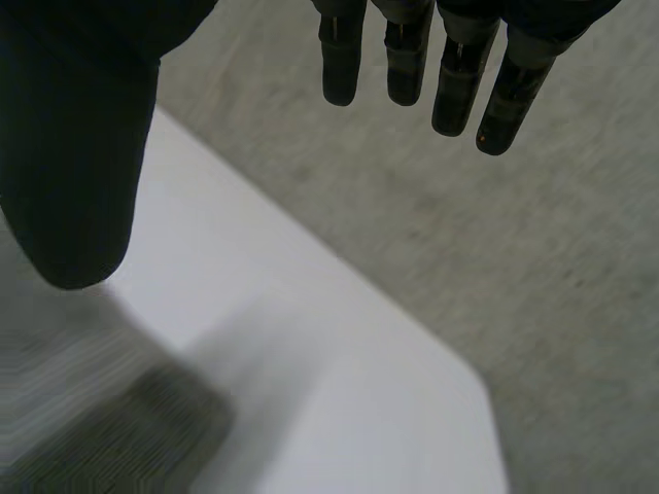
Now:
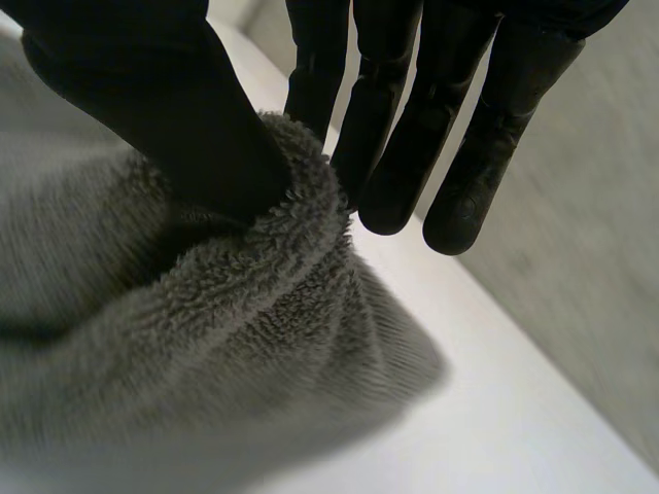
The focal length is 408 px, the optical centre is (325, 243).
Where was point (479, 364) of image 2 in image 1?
[248, 272]
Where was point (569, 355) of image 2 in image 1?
[355, 251]
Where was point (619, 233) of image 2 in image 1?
[376, 134]
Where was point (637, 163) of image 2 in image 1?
[380, 68]
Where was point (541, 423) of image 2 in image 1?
[310, 311]
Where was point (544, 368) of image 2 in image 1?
[332, 267]
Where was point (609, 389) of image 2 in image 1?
[388, 273]
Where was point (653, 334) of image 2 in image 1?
[411, 219]
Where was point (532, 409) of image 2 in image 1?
[304, 300]
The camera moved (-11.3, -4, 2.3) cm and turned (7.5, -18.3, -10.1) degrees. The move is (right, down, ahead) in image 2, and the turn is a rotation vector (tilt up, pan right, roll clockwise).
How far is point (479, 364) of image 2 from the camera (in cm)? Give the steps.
Same point in image 1: (248, 272)
Lens distortion: small
With the camera's turn undone = (248, 272) rotated by (-7.5, 18.3, 10.1) degrees = (370, 323)
Disparity in x = 370 - 479 = -109 px
Pixels from centre = 370 - 325 = 45 px
Depth = (focal length × move right - pixels from centre × move ahead) / disparity = (408 × (-11.3) - 45 × 2.3) / (-109) = (-4610.4 - 103.5) / (-109) = -4713.9 / (-109) = 43.2 cm
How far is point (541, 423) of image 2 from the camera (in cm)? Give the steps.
Same point in image 1: (310, 311)
Lens distortion: small
With the camera's turn undone = (310, 311) rotated by (-7.5, 18.3, 10.1) degrees = (427, 379)
Disparity in x = 427 - 541 = -114 px
Pixels from centre = 427 - 325 = 102 px
Depth = (focal length × move right - pixels from centre × move ahead) / disparity = (408 × (-11.3) - 102 × 2.3) / (-114) = (-4610.4 - 234.6) / (-114) = -4845 / (-114) = 42.5 cm
